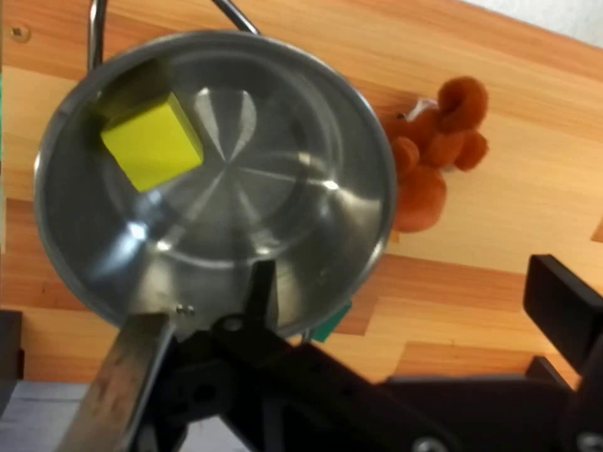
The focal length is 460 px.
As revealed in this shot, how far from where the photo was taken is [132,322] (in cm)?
11.4

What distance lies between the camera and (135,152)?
0.612 ft

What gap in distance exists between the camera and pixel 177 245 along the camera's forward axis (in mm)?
217

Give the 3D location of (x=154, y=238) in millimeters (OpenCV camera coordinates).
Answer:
(-66, 6, 213)

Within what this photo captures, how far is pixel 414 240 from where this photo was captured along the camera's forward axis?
26.2 centimetres

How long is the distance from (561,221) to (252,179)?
189mm

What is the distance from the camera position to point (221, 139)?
0.20 metres

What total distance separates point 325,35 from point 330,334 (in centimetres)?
17.0

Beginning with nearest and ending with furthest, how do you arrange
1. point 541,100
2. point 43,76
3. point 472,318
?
point 43,76 → point 541,100 → point 472,318

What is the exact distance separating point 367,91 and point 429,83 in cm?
3.2

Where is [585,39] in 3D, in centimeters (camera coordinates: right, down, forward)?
(53.0, -34.8, 82.8)

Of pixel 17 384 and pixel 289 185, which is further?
pixel 17 384

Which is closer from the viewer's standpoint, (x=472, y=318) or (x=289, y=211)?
(x=289, y=211)

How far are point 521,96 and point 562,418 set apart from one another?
20.2 cm

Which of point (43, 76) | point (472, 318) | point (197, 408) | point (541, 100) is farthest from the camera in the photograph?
point (472, 318)

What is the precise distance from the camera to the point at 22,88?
202 mm

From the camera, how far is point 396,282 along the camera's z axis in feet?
0.89

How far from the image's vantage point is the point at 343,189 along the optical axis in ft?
0.67

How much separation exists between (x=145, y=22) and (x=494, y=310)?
25.5 cm

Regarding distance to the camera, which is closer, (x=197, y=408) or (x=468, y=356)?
(x=197, y=408)

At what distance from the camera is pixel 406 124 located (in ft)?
0.66

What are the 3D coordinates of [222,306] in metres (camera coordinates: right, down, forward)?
(-0.035, 0.037, 0.211)

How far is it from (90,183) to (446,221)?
182mm
